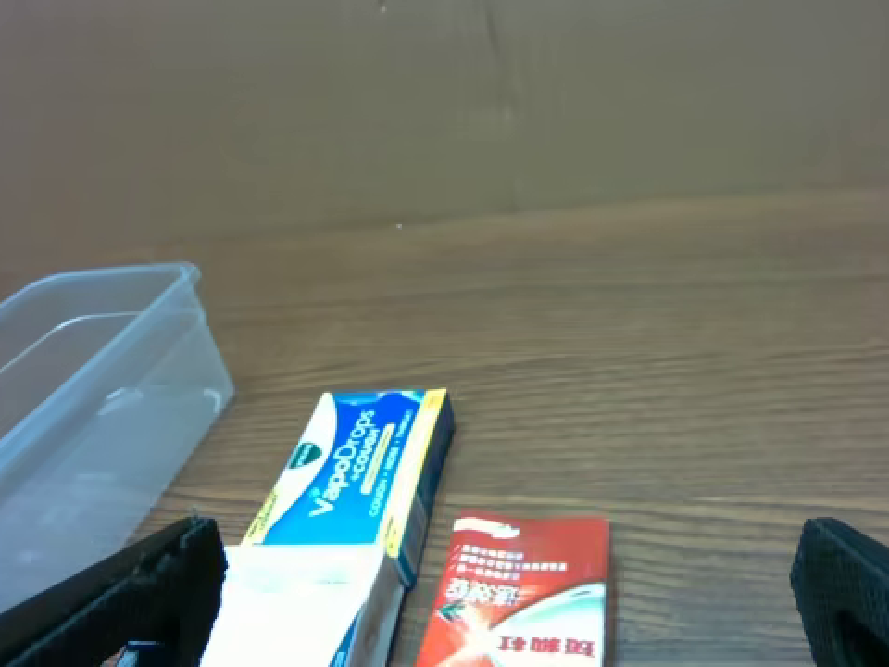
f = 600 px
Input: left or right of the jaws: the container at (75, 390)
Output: left
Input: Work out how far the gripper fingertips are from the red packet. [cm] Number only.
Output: 15.7
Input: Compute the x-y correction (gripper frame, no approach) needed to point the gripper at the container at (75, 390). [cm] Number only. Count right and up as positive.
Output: -21.0, -7.7
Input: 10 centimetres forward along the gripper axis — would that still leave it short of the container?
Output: Yes.
